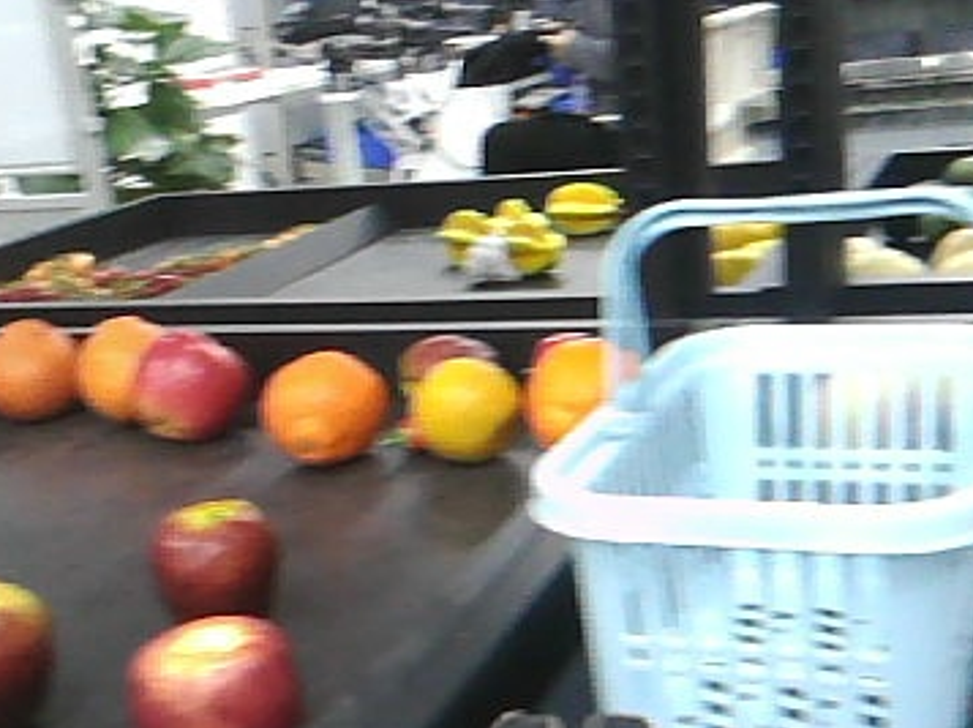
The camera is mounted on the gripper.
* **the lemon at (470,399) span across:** 8.3 centimeters.
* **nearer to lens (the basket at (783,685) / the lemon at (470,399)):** The basket.
